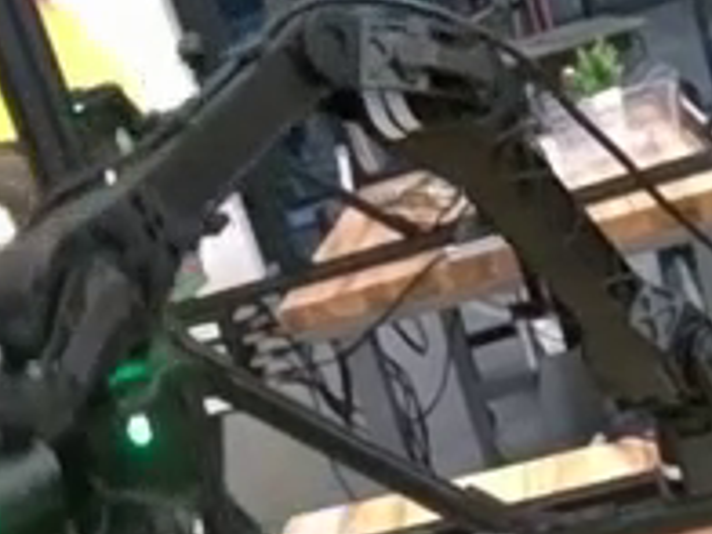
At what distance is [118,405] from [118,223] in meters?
0.078

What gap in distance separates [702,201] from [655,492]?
3.189 feet

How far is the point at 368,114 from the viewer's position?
62.6cm

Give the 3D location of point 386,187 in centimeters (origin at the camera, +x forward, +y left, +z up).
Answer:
(244.5, -6.3, 15.8)

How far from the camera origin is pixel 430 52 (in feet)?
2.073

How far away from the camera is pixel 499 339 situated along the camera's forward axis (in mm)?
3559

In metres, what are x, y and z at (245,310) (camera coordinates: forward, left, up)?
(2.011, 0.187, -0.076)

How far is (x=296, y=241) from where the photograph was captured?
2.225 m

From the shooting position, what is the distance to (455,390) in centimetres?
307.4

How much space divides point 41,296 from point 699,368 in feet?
1.526

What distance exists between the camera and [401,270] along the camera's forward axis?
6.177 feet

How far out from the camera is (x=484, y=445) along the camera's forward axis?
3085 mm

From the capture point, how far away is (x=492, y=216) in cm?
70.1

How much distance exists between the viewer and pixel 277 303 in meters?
1.969

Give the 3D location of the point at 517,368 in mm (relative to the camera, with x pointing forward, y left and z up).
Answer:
(3336, -457, -290)
